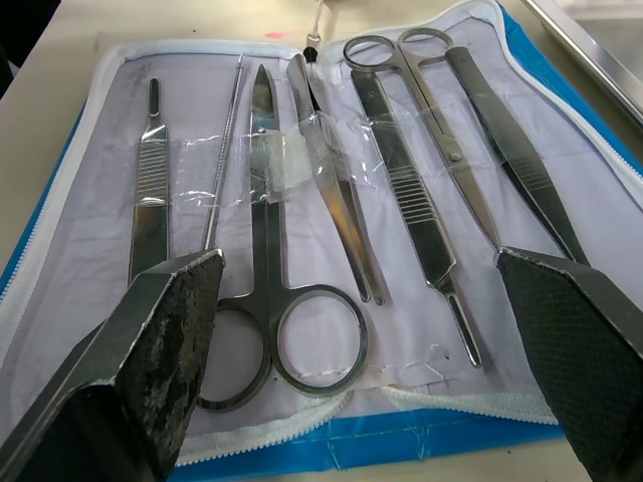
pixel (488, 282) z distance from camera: 3.9 inches
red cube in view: No
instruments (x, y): (332, 201)
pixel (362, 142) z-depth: 5.1 inches
